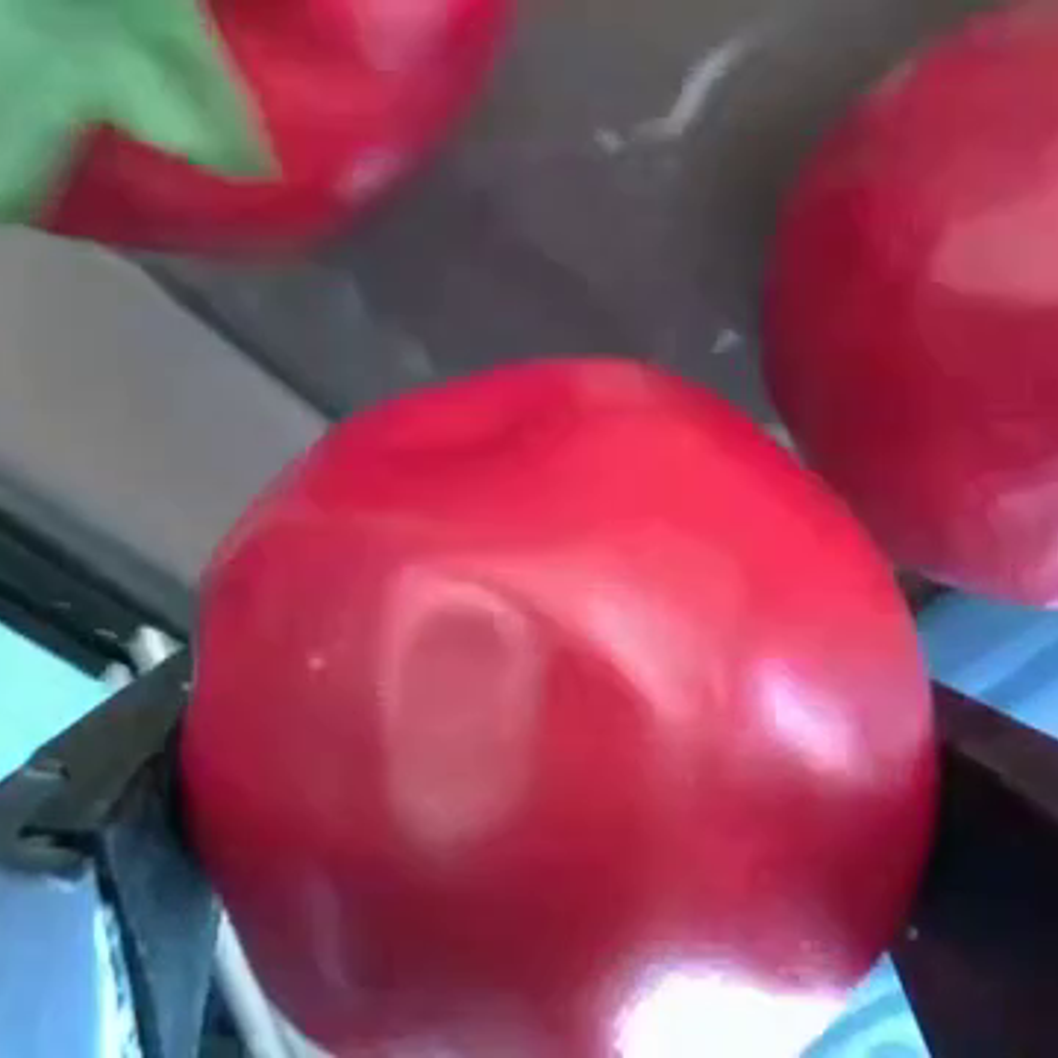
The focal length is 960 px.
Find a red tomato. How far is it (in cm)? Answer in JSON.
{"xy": [553, 721], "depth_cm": 6.5}
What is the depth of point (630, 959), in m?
0.07
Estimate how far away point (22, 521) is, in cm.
18.0
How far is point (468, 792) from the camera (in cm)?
6.6
